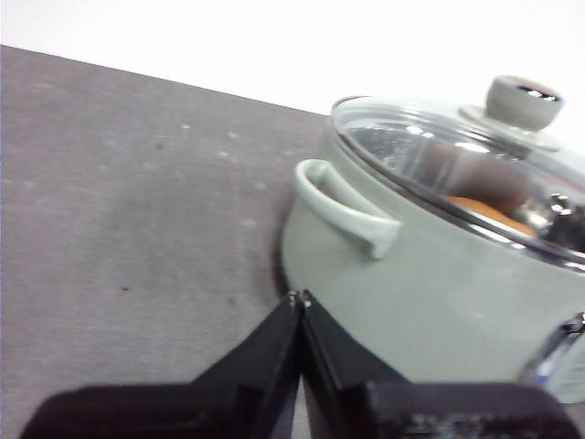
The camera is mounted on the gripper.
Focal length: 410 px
Measured from the camera, the closer of pixel <90, 242> and pixel <252, 236> is pixel <90, 242>.
Of pixel <430, 128> and pixel <6, 51>, nearest the camera position is pixel <430, 128>.
The distance from the camera to pixel <223, 81> exceeds that to pixel <273, 230> by 35.2 cm.
Looking through the camera, pixel <319, 310> is about 11.3 cm away.
The Euclidean distance from pixel <6, 51> to pixel <430, 128> measures 63.0 cm.
